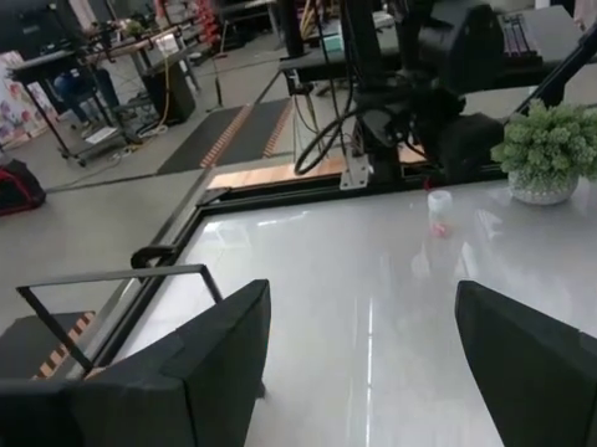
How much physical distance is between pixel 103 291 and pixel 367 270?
1963mm

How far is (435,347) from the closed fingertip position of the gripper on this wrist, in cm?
35.8

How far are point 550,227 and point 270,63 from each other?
5.001m

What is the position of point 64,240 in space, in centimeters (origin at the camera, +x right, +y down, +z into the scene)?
(-153.1, 11.1, 274.7)

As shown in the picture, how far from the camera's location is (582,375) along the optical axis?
57 mm

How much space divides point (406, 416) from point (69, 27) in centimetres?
422.2

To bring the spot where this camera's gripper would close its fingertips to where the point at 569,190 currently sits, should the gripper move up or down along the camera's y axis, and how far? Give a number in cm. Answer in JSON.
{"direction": "up", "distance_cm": 6.5}

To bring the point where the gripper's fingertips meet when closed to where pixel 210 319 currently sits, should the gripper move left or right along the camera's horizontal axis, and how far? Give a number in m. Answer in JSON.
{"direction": "left", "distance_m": 0.036}

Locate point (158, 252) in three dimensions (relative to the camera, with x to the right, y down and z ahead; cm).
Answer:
(-23.1, 4.9, 68.7)

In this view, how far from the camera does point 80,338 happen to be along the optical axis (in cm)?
189.5

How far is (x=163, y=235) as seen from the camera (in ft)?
8.096

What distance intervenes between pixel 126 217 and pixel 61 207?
79.4 cm

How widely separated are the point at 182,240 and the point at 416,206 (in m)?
0.406

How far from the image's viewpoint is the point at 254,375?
0.090 m

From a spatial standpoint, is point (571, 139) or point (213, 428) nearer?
point (213, 428)

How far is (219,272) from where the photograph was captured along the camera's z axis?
2.093ft

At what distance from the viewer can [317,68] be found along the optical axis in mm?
1088

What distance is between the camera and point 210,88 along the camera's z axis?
4885mm

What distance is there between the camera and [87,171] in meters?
3.734

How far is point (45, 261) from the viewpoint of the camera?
8.483ft

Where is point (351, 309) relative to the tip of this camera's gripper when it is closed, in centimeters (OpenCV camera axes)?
(4.9, 8.8, 39.4)

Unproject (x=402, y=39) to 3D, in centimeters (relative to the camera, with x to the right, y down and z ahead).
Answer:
(11.2, -19.8, 42.5)

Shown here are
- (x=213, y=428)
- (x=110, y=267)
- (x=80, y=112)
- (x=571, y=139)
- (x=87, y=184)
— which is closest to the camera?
(x=213, y=428)

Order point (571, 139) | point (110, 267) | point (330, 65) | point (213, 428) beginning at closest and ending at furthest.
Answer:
point (213, 428) < point (571, 139) < point (330, 65) < point (110, 267)

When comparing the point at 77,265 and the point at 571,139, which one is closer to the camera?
the point at 571,139

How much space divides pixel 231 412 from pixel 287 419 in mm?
363

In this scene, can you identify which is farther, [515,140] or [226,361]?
[515,140]
